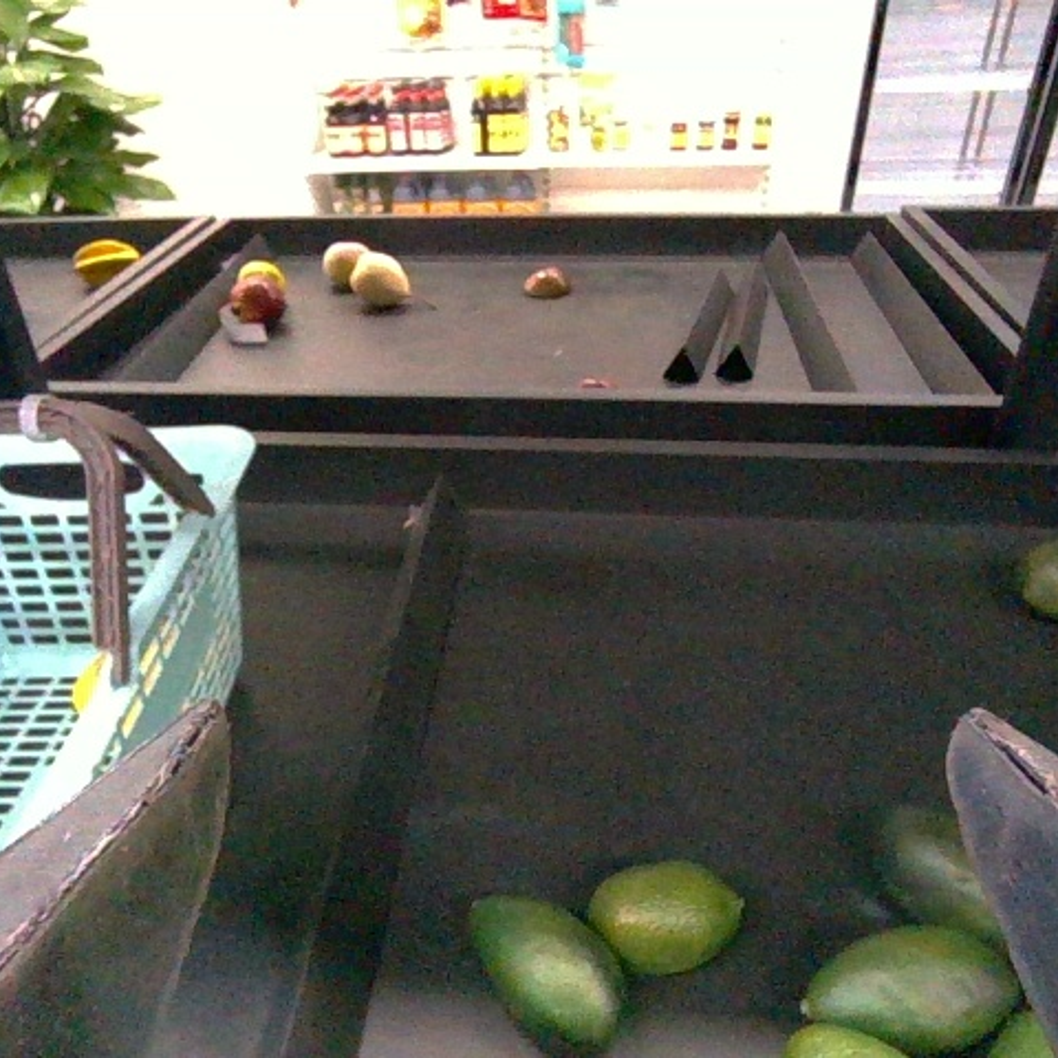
(1) How wide is the lemon at <664, 913> from the gripper's point of view?
Solution: 64 millimetres
(2) Identify the one closer to the camera: the lemon at <664, 913> or the black tray at <655, 715>.
Solution: the lemon
